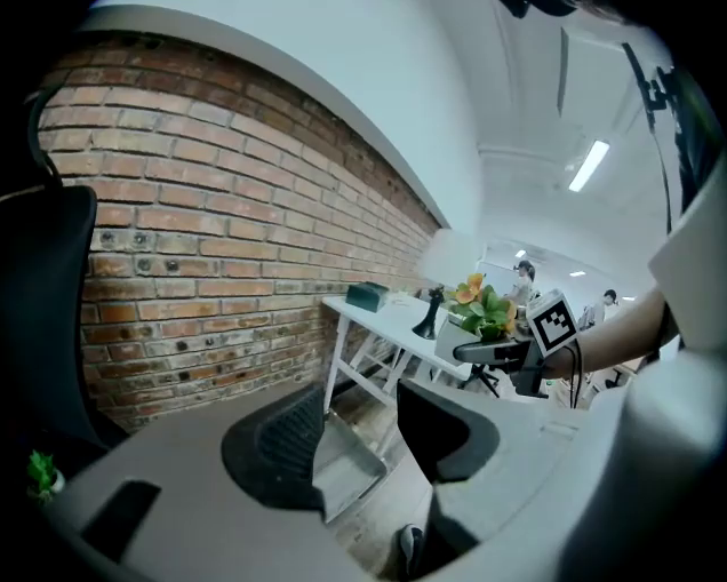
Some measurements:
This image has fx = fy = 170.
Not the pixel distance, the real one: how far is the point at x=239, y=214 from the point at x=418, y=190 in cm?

95.8 centimeters

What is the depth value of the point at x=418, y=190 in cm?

94.7 centimeters

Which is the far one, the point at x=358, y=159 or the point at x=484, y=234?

the point at x=484, y=234

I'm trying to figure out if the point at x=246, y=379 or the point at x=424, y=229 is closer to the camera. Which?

the point at x=246, y=379

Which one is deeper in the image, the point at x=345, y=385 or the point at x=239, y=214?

the point at x=345, y=385

